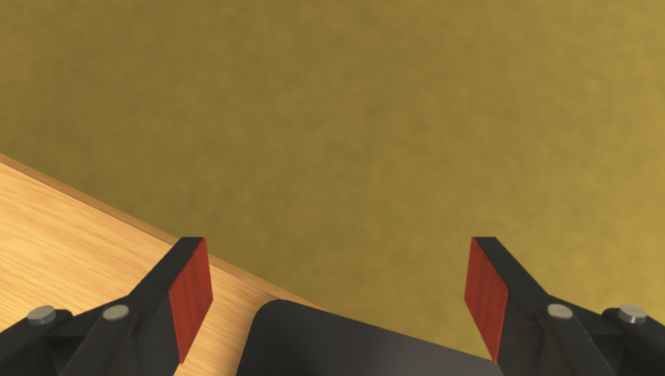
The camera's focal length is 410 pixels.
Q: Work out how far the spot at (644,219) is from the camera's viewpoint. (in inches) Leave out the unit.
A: 43.3
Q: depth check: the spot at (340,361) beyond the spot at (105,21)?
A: No.
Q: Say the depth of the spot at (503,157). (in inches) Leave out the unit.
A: 45.1
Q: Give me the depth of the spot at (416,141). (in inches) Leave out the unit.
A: 45.9
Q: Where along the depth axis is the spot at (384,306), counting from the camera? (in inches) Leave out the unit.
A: 42.5
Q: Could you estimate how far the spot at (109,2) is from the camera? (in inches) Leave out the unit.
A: 50.6
